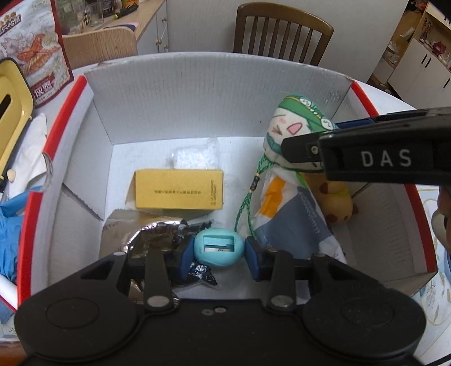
How far do you reckon the crumpled foil wrapper near (152, 238) is from the yellow spotted plush toy near (338, 205)? Answer in a sentence.
The distance is about 167 mm.
How much is the distance from the yellow carton near (179, 190) to the charm near (290, 126)? Tell me briefly.
Best guess: 96 mm.
Looking at the picture, what's the actual width of the yellow carton? Tell me briefly.
31 mm wide.
Tell me the distance from the camera to the small turquoise egg-shaped sharpener. Tell me briefly.
149 mm, roughly.
Give the true size of the yellow carton along its longest axis. Tell me briefly.
Estimated 70 mm.
Camera-to-yellow spotted plush toy range? Tell me briefly.
180 mm or so.
Say how far the white cardboard box near (175, 93) is from the small turquoise egg-shaped sharpener near (218, 248). Answer in a sentence.
The distance is about 148 mm.
